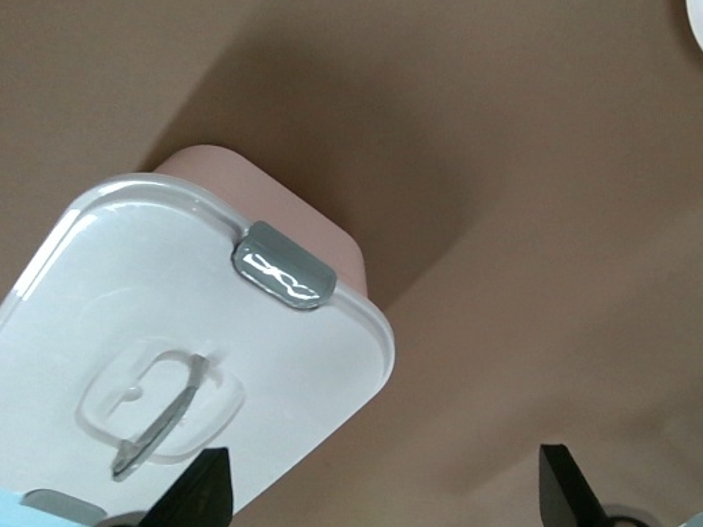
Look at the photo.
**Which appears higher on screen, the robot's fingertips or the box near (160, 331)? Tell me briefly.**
The box near (160, 331) is higher in the photo.

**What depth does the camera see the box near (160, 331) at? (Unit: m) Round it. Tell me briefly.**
Close to 0.35 m.

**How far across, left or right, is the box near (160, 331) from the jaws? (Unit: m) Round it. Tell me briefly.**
Around 0.16 m to the left.

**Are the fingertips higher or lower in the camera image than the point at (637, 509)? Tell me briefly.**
The fingertips are higher in the camera image.

